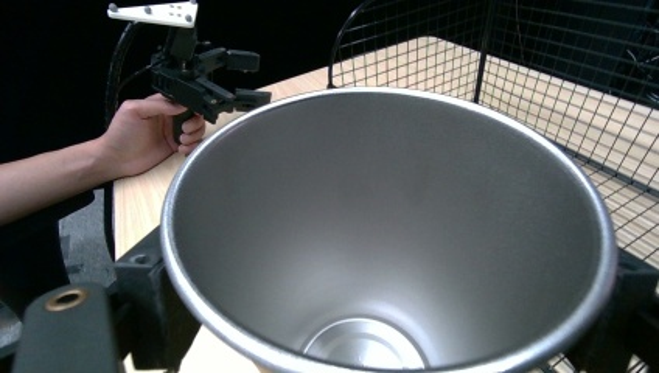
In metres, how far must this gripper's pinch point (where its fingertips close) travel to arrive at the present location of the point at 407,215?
0.018

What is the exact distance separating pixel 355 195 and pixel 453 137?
3.8cm

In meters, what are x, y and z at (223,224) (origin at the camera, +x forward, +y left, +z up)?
(0.082, 0.026, -0.009)

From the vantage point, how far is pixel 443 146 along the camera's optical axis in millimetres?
94

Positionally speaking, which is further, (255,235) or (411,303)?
(411,303)

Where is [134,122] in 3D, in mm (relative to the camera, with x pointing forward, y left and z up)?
(376, 218, 72)

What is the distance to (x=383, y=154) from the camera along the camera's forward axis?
0.338 feet

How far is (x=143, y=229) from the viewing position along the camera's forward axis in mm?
348

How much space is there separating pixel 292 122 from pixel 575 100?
0.483 metres

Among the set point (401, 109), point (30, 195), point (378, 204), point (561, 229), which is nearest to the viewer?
point (561, 229)

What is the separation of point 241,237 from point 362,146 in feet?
0.143

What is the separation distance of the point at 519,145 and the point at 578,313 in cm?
4.2

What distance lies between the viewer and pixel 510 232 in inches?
3.23

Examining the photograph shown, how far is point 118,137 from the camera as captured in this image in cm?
37.8

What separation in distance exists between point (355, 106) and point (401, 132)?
0.051 ft

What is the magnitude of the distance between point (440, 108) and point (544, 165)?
1.13 inches

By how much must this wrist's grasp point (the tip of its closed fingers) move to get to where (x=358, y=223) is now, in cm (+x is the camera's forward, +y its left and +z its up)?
(0.9, -0.2, -0.7)

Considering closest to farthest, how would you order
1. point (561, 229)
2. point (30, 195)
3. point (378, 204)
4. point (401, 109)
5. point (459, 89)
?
point (561, 229) → point (401, 109) → point (378, 204) → point (30, 195) → point (459, 89)

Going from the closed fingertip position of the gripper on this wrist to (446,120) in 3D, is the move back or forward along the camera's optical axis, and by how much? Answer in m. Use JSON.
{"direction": "back", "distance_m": 0.023}

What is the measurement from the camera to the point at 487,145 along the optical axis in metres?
0.084

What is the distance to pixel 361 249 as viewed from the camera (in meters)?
0.125

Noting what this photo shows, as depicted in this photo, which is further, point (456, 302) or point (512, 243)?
point (456, 302)

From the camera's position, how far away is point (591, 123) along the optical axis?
1.275ft

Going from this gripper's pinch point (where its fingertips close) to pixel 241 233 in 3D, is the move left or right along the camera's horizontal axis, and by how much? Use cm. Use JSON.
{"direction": "left", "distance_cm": 3.2}

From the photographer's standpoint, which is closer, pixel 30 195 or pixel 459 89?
pixel 30 195

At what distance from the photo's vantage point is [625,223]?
0.912ft

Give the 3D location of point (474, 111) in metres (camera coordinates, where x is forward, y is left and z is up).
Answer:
(0.084, -0.036, 0.019)
